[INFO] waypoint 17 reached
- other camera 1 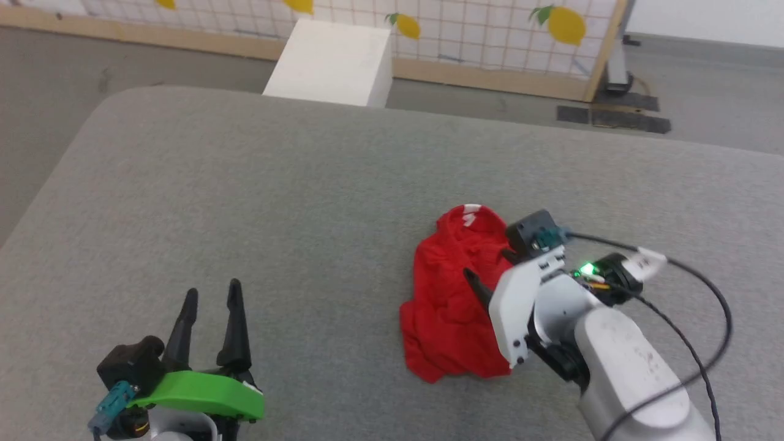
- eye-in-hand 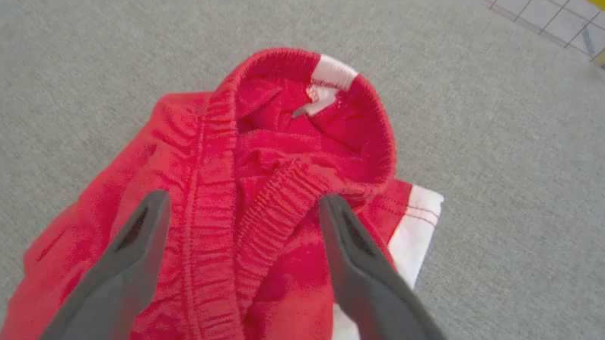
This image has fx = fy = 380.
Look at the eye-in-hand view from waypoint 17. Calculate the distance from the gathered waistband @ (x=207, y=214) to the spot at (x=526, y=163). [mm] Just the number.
188

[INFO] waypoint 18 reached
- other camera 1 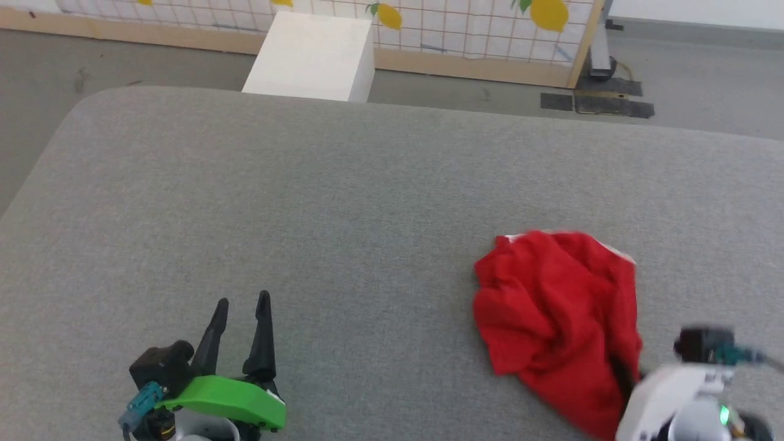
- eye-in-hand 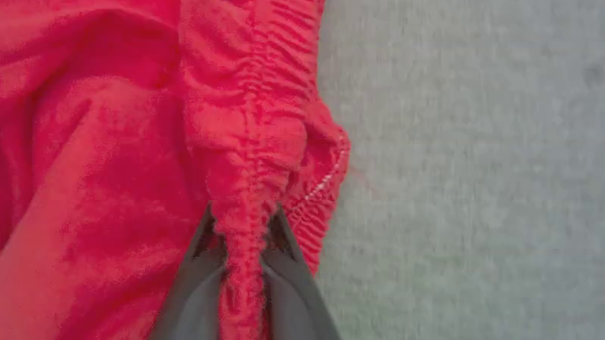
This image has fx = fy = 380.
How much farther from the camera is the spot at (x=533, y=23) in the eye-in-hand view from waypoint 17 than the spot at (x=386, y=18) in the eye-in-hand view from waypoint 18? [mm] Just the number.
546

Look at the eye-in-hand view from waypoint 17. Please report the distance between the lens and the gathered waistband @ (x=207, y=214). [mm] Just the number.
127

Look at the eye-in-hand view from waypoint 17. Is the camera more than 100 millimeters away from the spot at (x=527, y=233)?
yes

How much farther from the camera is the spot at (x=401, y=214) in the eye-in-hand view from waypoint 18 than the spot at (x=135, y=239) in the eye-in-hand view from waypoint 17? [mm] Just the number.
38

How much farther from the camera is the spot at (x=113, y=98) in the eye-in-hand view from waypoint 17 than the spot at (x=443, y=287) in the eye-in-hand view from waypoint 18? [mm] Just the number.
85

